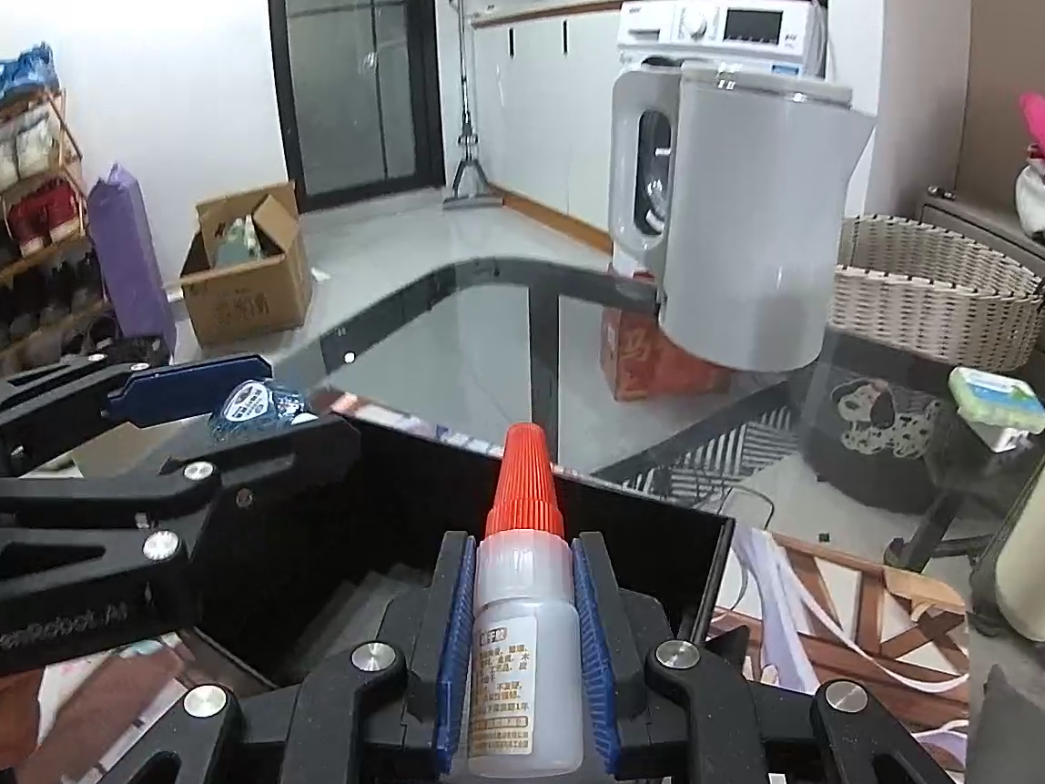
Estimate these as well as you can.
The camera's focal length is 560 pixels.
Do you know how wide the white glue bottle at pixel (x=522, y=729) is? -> Just about 1.9 cm.
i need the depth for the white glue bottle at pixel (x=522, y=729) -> Looks like 8.3 cm.
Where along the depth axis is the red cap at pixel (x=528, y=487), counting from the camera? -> That's 12.7 cm.
